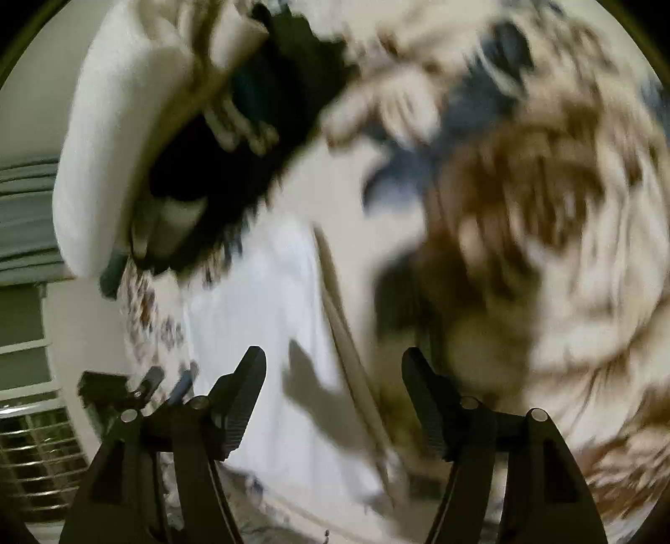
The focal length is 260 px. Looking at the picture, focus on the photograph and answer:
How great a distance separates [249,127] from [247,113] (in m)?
0.011

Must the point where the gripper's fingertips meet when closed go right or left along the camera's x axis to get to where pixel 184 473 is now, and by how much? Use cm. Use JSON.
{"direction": "left", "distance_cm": 3.7}

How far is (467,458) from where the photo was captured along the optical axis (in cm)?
4.7

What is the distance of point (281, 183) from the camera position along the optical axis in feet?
0.619

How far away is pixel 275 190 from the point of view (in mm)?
193

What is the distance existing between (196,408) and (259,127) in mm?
150

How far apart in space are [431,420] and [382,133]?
0.153 m

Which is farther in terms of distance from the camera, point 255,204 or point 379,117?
point 255,204

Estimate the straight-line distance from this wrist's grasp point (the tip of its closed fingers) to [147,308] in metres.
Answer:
0.597

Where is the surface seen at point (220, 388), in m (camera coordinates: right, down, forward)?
(-0.040, 0.038, 0.082)

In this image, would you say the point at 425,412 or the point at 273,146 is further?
the point at 273,146

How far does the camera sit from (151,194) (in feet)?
0.444

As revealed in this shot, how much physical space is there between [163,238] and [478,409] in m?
0.250

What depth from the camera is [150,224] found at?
6.45 inches

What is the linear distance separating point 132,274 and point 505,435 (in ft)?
2.821

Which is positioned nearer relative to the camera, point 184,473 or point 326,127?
point 184,473

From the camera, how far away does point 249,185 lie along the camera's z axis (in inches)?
7.23

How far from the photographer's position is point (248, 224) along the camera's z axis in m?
0.217

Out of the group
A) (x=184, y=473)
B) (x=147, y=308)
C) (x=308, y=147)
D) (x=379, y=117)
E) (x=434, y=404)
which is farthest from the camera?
(x=147, y=308)

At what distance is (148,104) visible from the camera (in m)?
0.071

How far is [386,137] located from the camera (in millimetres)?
137

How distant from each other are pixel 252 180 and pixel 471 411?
0.642 feet

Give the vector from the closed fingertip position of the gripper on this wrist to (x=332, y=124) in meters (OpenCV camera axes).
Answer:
(-0.001, -0.146, 0.024)

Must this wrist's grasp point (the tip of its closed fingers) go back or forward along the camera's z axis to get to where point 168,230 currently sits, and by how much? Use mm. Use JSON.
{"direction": "forward", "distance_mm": 59}

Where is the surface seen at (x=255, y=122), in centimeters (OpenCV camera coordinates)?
(-4.5, -9.6, 12.7)

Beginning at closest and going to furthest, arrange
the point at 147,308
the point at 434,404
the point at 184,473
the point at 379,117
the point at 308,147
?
the point at 184,473, the point at 434,404, the point at 379,117, the point at 308,147, the point at 147,308

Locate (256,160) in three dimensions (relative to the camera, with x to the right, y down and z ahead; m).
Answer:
(-0.053, -0.086, 0.160)
